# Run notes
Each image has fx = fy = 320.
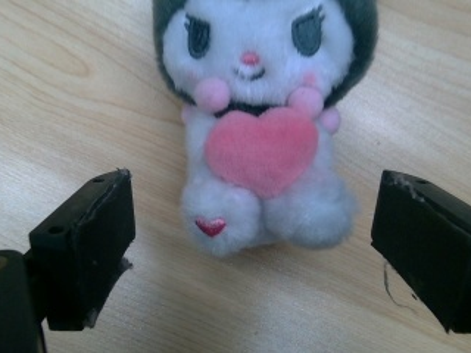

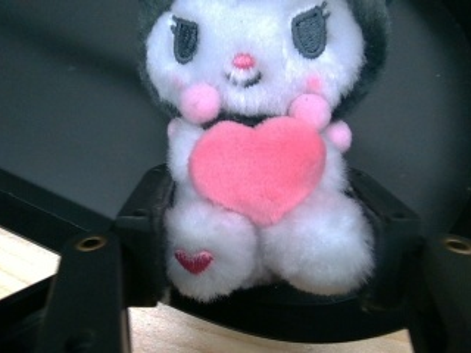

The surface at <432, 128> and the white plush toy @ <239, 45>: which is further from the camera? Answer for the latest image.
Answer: The surface at <432, 128>
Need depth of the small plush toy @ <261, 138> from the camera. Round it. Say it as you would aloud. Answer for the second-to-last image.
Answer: Eight centimetres
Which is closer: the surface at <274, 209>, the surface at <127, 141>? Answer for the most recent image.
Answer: The surface at <274, 209>
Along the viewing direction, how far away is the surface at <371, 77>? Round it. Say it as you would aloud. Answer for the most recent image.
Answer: Eight centimetres
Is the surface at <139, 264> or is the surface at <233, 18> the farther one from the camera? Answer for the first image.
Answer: The surface at <139, 264>
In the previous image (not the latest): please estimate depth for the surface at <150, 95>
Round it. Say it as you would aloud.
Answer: Thirteen centimetres
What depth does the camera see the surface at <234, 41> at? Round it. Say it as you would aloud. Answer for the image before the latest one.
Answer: Eight centimetres
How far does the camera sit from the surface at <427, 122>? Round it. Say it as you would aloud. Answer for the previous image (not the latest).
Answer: Fifteen centimetres
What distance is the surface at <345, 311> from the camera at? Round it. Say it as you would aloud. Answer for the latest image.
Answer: Eleven centimetres
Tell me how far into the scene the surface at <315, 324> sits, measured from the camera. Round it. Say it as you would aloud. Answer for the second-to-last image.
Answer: Fourteen centimetres
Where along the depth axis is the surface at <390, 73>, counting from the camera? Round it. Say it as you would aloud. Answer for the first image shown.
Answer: Fourteen centimetres
